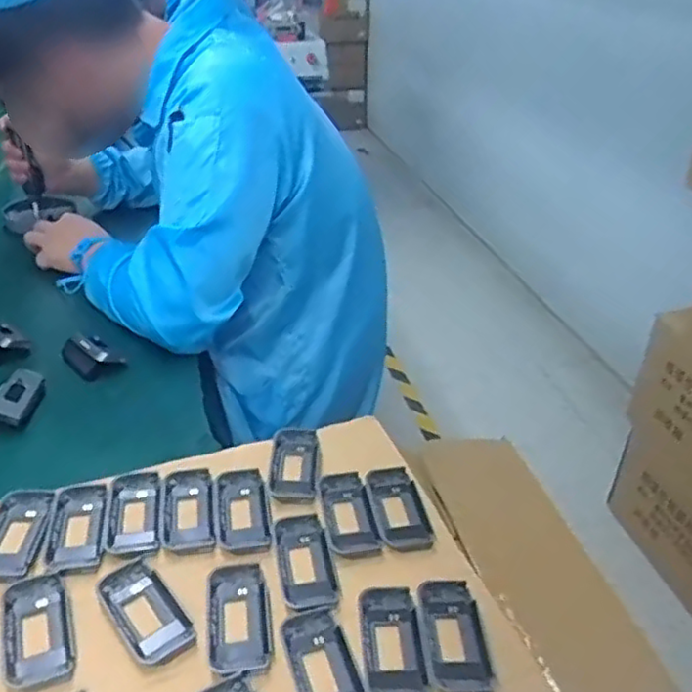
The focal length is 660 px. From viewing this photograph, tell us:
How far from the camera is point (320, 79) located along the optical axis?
2269 millimetres

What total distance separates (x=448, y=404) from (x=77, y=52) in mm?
1465

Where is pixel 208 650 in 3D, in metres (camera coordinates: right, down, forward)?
(-0.083, 0.183, 0.395)

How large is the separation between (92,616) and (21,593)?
1.99 inches

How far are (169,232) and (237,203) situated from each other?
0.084 metres

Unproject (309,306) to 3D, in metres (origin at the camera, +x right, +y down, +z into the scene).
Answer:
(-0.052, -0.057, 0.936)

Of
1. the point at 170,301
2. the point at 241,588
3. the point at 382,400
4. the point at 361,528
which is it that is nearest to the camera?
the point at 241,588

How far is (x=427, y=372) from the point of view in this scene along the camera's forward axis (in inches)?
79.31

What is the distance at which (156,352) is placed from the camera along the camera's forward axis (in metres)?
0.755

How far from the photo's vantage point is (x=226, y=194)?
2.408 ft

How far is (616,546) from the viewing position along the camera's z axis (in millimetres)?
1440

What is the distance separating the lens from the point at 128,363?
2.436 feet

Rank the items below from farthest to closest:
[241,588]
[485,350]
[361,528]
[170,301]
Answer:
[485,350]
[170,301]
[361,528]
[241,588]

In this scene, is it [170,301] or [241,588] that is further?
[170,301]

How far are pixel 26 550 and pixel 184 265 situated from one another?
1.167ft

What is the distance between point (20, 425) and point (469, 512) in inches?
23.55

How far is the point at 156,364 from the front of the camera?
0.743m

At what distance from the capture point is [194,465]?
1.712ft

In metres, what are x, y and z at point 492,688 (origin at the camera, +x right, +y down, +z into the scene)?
(0.086, 0.202, 0.385)

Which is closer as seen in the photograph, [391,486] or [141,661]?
[141,661]

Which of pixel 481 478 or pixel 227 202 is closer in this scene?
pixel 227 202

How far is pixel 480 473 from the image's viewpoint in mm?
931

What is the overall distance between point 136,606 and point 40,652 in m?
0.058
